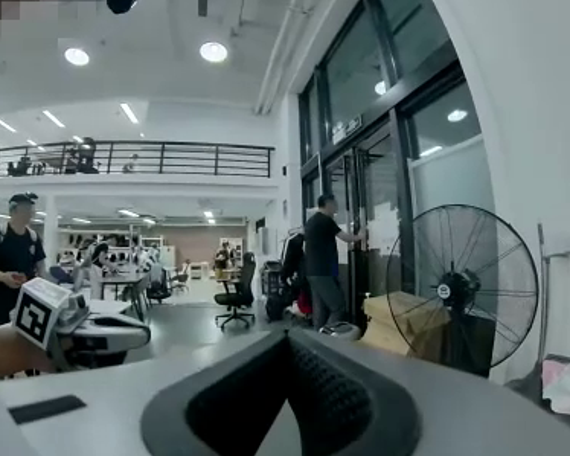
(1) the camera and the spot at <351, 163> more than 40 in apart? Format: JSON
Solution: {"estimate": true}
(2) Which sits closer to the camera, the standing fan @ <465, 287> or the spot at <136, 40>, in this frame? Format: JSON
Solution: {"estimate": "standing fan @ <465, 287>"}
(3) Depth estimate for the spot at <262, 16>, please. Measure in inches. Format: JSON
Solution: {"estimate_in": 119.5}
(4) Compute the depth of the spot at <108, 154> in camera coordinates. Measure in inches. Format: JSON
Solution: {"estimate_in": 168.6}
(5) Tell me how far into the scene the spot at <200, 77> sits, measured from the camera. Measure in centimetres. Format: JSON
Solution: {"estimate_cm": 439.2}
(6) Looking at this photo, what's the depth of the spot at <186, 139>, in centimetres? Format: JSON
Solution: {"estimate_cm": 495.7}
